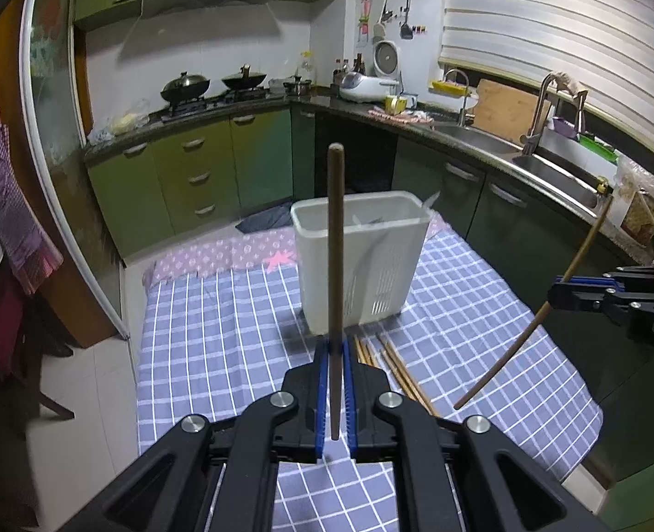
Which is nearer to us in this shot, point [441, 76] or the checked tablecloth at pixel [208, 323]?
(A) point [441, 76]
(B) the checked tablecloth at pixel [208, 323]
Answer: B
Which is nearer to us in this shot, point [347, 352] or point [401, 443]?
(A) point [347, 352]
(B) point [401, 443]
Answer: B
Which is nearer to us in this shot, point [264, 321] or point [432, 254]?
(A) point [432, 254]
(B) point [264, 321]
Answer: B
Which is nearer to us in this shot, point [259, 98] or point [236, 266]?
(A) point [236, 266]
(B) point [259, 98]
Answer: A
